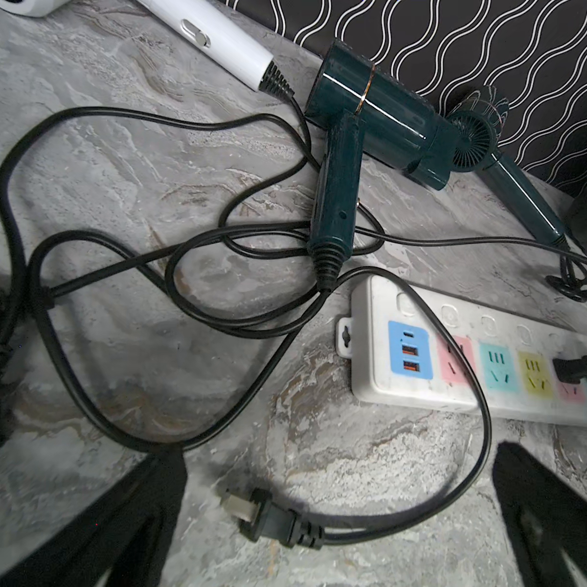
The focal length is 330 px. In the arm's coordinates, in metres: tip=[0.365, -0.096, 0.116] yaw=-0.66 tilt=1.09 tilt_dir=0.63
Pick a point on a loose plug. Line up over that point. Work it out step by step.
Loose plug: at (266, 519)
Where the gripper would land: (249, 476)
Gap right in the image ≈ 0.004 m
Gap up in the image ≈ -0.016 m
Image right, in the arm's axes = (cos(yaw), sin(yaw)) = (cos(-0.66), sin(-0.66)) = (0.790, -0.613)
Image up, in the arm's axes = (-sin(yaw), cos(yaw)) = (0.613, 0.790)
Move = gap right × image right + gap up × image up = 0.004 × (0.790, -0.613) + (-0.016) × (0.613, 0.790) = (-0.007, -0.015) m
Goal = tip + move = (0.365, -0.096) + (-0.007, -0.015) = (0.358, -0.111) m
Distance to move = √((-0.007)² + (-0.015)²) = 0.017 m
Lined up before moving (within 0.02 m)? 0.017 < 0.02, so yes
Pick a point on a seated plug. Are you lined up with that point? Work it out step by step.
Seated plug: at (584, 368)
Where the gripper would land: (249, 476)
Gap right in the image ≈ 0.263 m
Gap up in the image ≈ 0.076 m
Image right, in the arm's axes = (cos(yaw), sin(yaw)) = (cos(-0.66), sin(-0.66)) = (0.790, -0.613)
Image up, in the arm's axes = (-sin(yaw), cos(yaw)) = (0.613, 0.790)
Move = gap right × image right + gap up × image up = 0.263 × (0.790, -0.613) + 0.076 × (0.613, 0.790) = (0.254, -0.101) m
Goal = tip + move = (0.365, -0.096) + (0.254, -0.101) = (0.619, -0.197) m
Distance to move = √(0.254² + (-0.101)²) = 0.273 m
Lined up (within 0.02 m)? 0.273 ≥ 0.02, so no
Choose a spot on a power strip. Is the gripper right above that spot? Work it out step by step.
Power strip: at (488, 355)
Where the gripper would land: (249, 476)
Gap right in the image ≈ 0.167 m
Gap up in the image ≈ 0.077 m
Image right, in the arm's axes = (cos(yaw), sin(yaw)) = (cos(-0.66), sin(-0.66)) = (0.790, -0.613)
Image up, in the arm's axes = (-sin(yaw), cos(yaw)) = (0.613, 0.790)
Move = gap right × image right + gap up × image up = 0.167 × (0.790, -0.613) + 0.077 × (0.613, 0.790) = (0.179, -0.042) m
Goal = tip + move = (0.365, -0.096) + (0.179, -0.042) = (0.544, -0.138) m
Distance to move = √(0.179² + (-0.042)²) = 0.184 m
Lined up (within 0.02 m)? 0.184 ≥ 0.02, so no
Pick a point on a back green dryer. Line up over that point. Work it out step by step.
Back green dryer: at (521, 196)
Where the gripper would land: (249, 476)
Gap right in the image ≈ 0.278 m
Gap up in the image ≈ 0.276 m
Image right, in the arm's axes = (cos(yaw), sin(yaw)) = (cos(-0.66), sin(-0.66)) = (0.790, -0.613)
Image up, in the arm's axes = (-sin(yaw), cos(yaw)) = (0.613, 0.790)
Move = gap right × image right + gap up × image up = 0.278 × (0.790, -0.613) + 0.276 × (0.613, 0.790) = (0.389, 0.048) m
Goal = tip + move = (0.365, -0.096) + (0.389, 0.048) = (0.754, -0.048) m
Distance to move = √(0.389² + 0.048²) = 0.392 m
Lined up before moving (within 0.02 m)? 0.392 ≥ 0.02, so no
